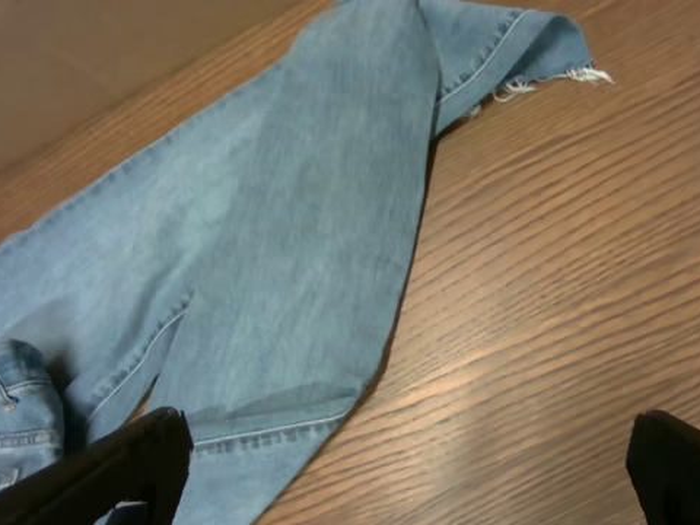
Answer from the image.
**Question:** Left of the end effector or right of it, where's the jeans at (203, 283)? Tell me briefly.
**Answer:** Looks like left.

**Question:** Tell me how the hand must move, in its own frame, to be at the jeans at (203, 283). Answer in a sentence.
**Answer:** It's 6.9 in to the left, 4.4 in down and 11.1 in forward in the gripper's frame.

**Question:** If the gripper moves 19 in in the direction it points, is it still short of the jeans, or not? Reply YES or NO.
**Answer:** NO

